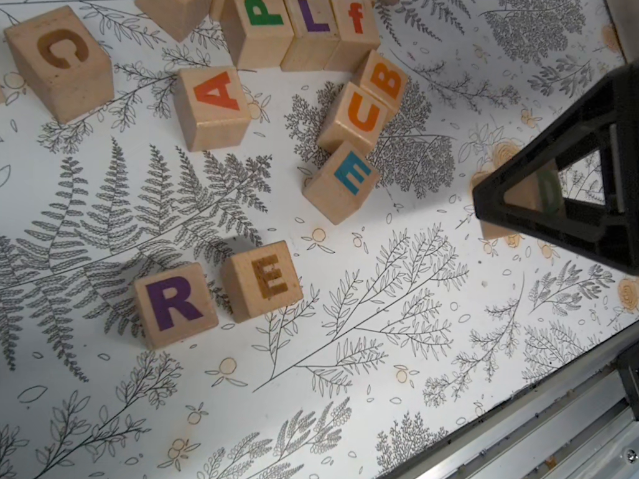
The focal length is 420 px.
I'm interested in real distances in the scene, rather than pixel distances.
Between the point at (287, 134) and the point at (492, 337), the distance is 19.3 centimeters.
The depth of the point at (94, 127) is 22.0 centimeters.
The estimated distance from the point at (94, 127) to the point at (508, 105) is 31.2 centimeters.
